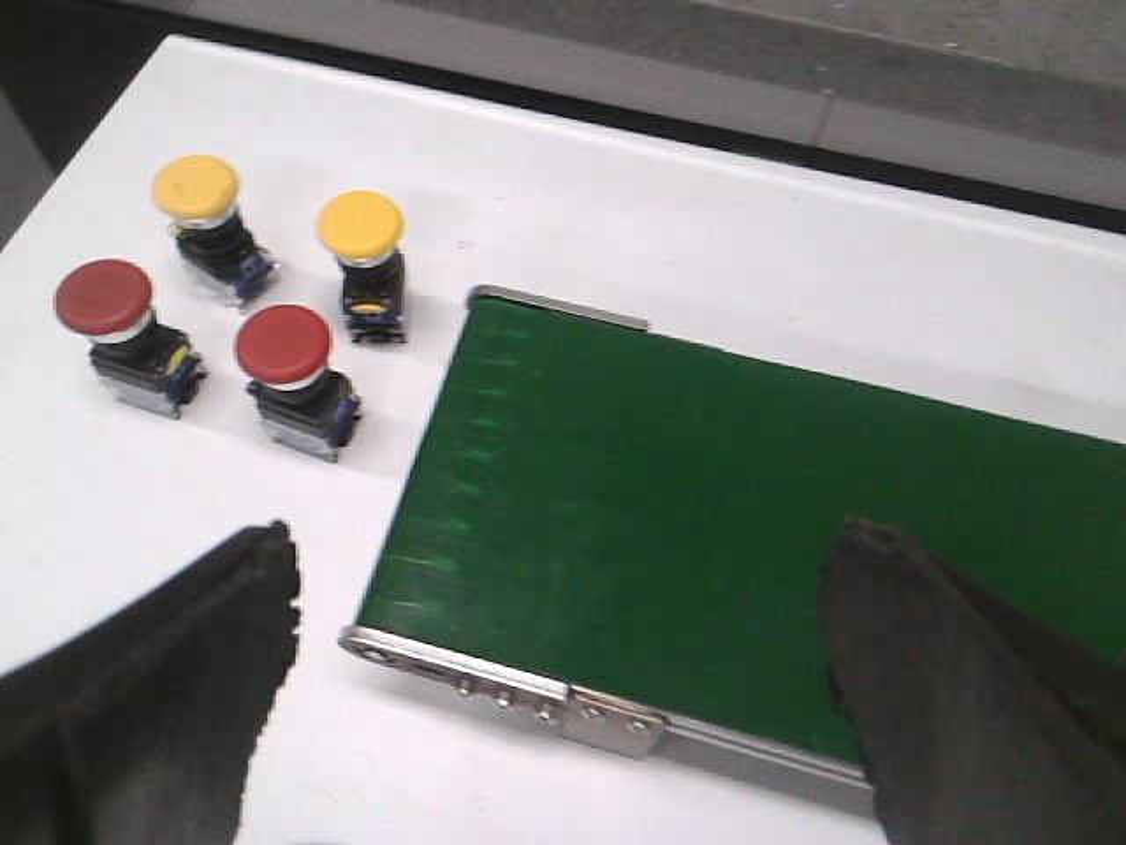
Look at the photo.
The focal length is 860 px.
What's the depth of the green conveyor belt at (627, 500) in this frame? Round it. 33 cm
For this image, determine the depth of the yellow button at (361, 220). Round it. 38 cm
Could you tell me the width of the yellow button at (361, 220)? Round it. 4 cm
